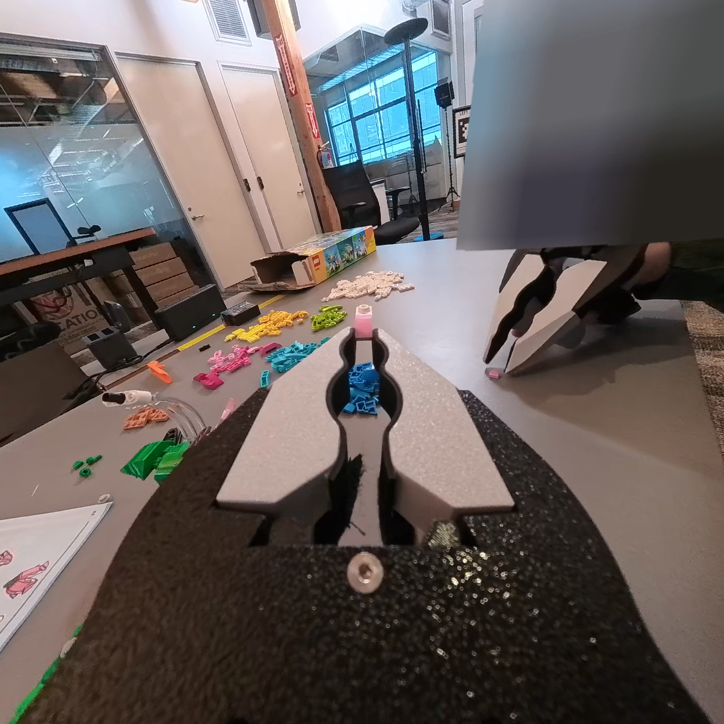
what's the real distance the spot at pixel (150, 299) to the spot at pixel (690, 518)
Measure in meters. 2.250
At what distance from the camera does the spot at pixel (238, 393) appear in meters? 0.331
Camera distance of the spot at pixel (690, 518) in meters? 0.141
